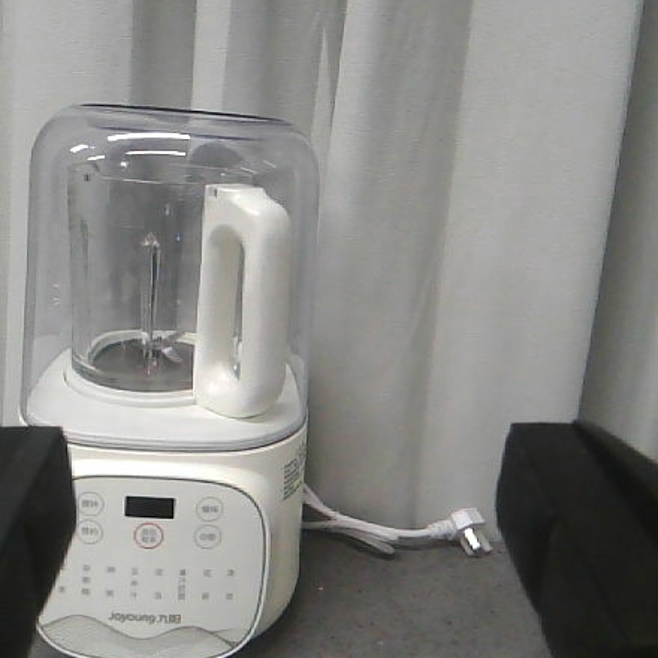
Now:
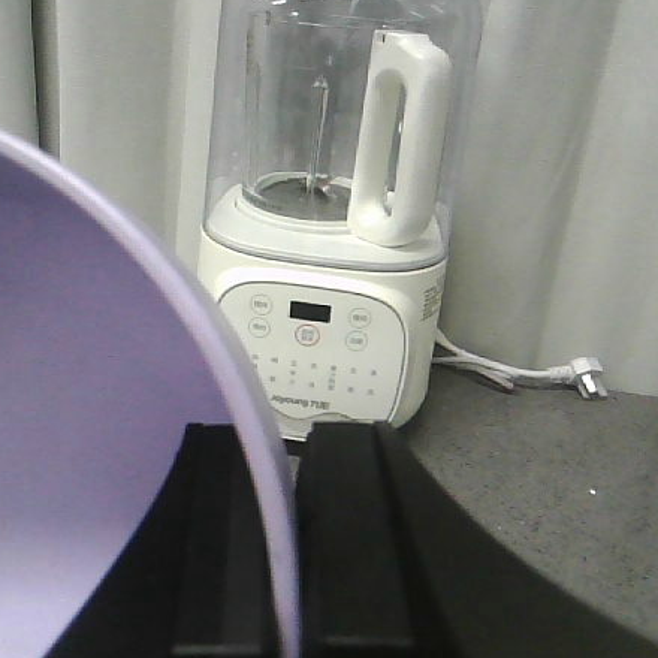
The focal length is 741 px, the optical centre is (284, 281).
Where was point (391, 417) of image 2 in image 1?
[255, 624]
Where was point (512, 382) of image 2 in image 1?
[391, 545]
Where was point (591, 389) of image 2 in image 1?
[475, 545]
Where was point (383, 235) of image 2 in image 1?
[233, 405]
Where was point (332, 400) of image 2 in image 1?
[184, 611]
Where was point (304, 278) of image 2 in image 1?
[141, 468]
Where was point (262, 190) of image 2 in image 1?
[94, 357]
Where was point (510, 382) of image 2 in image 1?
[390, 545]
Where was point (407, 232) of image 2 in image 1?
[259, 401]
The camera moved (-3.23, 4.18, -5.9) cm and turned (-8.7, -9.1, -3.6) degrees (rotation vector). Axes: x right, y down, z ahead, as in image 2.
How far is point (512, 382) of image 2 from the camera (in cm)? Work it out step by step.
In image 1: (391, 545)
Lens distortion: small
Corrected for the turn = (391, 545) rotated by (8.7, 9.1, 3.6) degrees = (494, 440)
Shift in y = 440 - 382 = 58 px
Pixels from centre = 440 - 281 = 159 px
Depth = (focal length × move down - pixels from centre × move ahead) / shift = (741 × 4.18 - 159 × (-5.9)) / 58 = (3097.38 - (-938.1)) / 58 = 4035.48 / 58 = 69.6 cm
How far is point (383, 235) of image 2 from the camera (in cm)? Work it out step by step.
In image 1: (233, 405)
Lens distortion: small
Corrected for the turn = (233, 405) rotated by (8.7, 9.1, 3.6) degrees = (347, 292)
Shift in y = 292 - 235 = 57 px
Pixels from centre = 292 - 281 = 11 px
Depth = (focal length × move down - pixels from centre × move ahead) / shift = (741 × 4.18 - 11 × (-5.9)) / 57 = (3097.38 - (-64.9)) / 57 = 3162.28 / 57 = 55.5 cm
